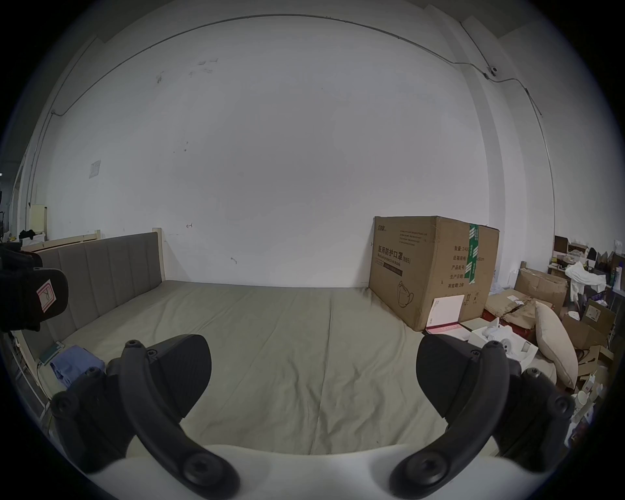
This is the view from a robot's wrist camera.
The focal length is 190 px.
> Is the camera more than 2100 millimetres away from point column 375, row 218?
No.
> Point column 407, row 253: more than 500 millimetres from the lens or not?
Yes.
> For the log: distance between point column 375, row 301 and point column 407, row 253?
346 millimetres.
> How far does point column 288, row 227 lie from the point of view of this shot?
1142 millimetres.
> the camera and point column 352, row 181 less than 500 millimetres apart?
No.
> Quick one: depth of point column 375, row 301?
995 millimetres.
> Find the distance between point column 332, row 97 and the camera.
1023 millimetres.
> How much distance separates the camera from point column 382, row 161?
1131 millimetres.
